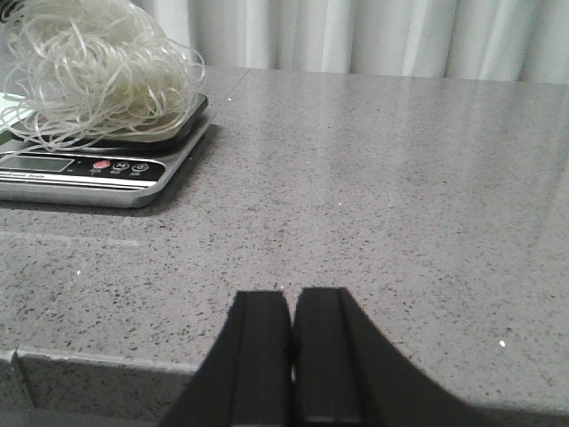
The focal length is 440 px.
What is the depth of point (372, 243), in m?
0.286
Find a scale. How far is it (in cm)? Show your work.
Pixel: (123, 173)
Edge pixels: (21, 200), (196, 142)
Size in pixels = √((196 − 21)² + (200 − 142)²) = 184 px
True size ≈ 14.0 cm
Depth = focal length × true size / size in pixels = 440 × 14.0 / 184 = 33.5 cm
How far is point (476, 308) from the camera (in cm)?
23.5
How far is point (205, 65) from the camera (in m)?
0.792
